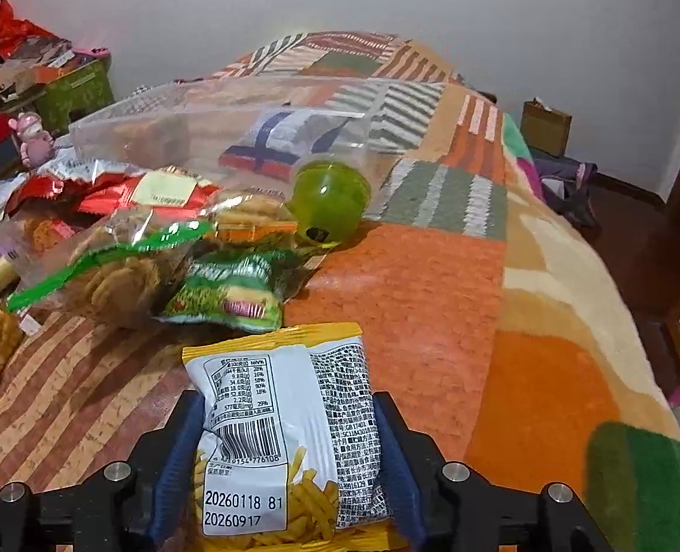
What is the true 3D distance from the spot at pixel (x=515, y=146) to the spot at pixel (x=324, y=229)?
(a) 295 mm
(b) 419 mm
b
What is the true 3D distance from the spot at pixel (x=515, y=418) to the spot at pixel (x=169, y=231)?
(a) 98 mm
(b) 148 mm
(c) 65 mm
b
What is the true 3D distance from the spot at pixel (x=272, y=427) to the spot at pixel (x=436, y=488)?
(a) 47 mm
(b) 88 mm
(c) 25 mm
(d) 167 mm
a
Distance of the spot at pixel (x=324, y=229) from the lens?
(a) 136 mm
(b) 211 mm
b
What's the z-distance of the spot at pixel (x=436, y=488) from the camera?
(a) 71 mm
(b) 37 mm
a
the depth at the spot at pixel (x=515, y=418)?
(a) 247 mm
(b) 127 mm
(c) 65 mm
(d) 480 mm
b
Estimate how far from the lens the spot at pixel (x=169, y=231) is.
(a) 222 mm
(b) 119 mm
b
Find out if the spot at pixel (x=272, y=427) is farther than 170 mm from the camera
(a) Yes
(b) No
b
